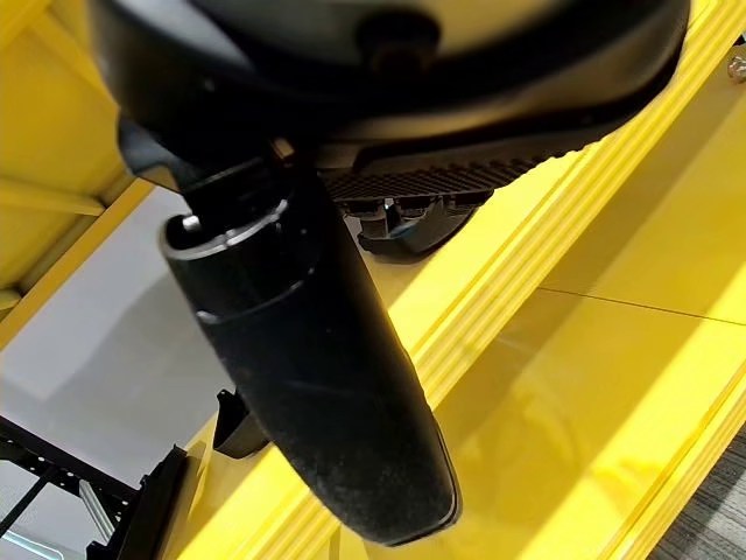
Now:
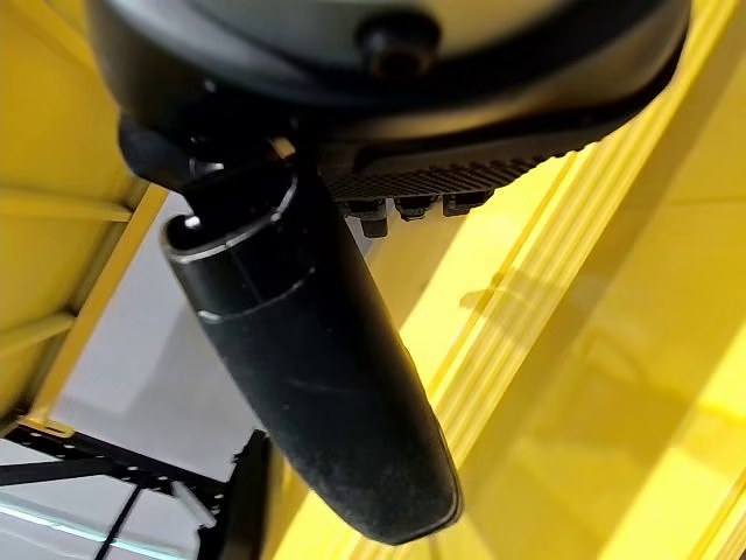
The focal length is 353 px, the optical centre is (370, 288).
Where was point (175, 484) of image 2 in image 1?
[82, 483]
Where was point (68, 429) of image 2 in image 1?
out of view
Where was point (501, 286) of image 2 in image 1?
hidden
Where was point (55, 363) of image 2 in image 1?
out of view
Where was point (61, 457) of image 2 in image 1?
out of view
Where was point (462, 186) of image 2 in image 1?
on the gripper
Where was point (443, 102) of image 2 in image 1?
on the gripper
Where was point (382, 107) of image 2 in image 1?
on the gripper
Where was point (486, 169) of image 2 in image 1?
on the gripper
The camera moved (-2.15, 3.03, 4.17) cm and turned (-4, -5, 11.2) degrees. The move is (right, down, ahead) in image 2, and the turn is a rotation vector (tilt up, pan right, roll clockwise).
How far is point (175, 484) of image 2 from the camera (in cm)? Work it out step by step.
Match in image 1: (82, 483)
Lens distortion: small
Without the rotation = (82, 483) rotated by (4, 5, -11.2) degrees = (175, 486)
Parallax in y = 486 - 484 = 2 px, too small to triangulate
Depth ≈ 71.0 cm
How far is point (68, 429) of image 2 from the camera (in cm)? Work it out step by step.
Match in image 1: out of view, so can't triangulate
Depth ≈ 62.8 cm
